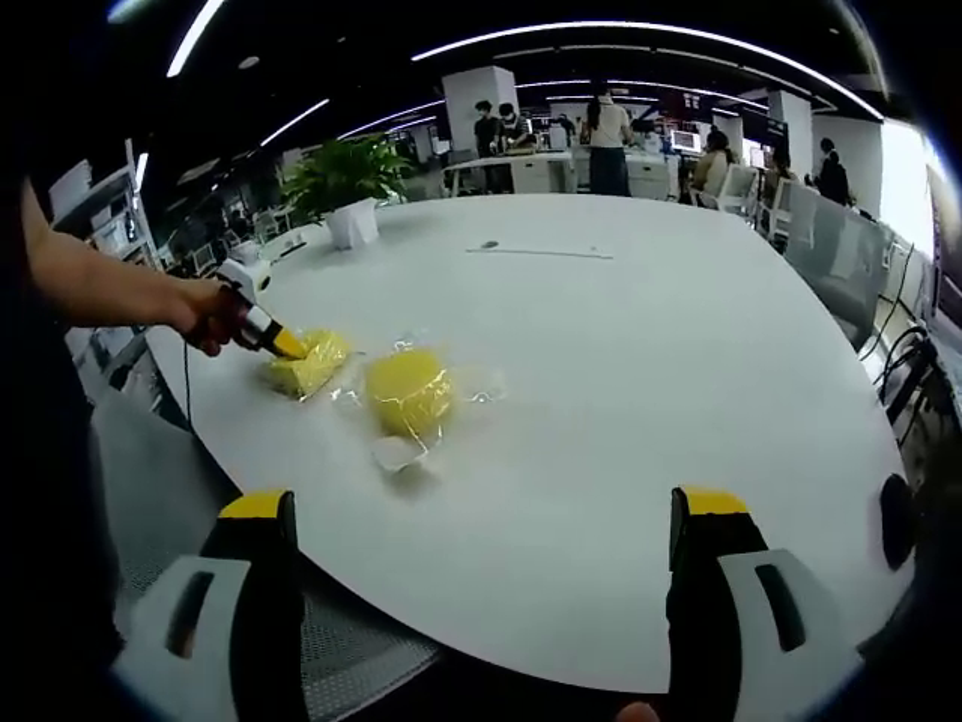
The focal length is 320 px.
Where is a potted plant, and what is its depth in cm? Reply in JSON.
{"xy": [347, 181], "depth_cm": 69.6}
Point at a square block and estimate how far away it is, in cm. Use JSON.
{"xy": [313, 361], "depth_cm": 33.7}
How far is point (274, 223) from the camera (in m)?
4.830
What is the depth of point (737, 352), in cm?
28.6
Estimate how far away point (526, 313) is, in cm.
40.9
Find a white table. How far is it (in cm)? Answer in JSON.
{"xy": [647, 345], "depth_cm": 32.2}
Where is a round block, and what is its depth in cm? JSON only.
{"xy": [409, 393], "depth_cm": 25.6}
